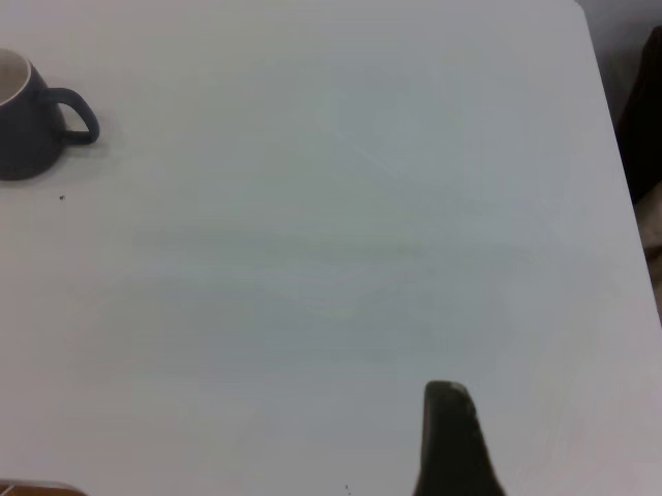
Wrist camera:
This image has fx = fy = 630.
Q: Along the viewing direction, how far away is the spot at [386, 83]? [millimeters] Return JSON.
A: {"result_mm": 622}
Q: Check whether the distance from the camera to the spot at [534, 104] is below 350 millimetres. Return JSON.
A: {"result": false}
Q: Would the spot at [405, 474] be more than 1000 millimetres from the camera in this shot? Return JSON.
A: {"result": false}
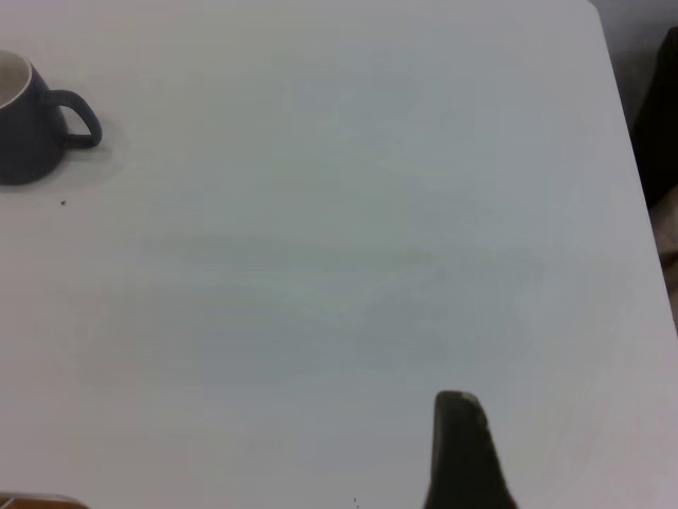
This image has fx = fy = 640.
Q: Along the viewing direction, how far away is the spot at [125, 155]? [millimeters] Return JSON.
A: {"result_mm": 577}
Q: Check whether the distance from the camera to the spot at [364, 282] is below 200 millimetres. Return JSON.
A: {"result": false}
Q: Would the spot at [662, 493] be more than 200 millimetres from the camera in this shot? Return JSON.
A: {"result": true}
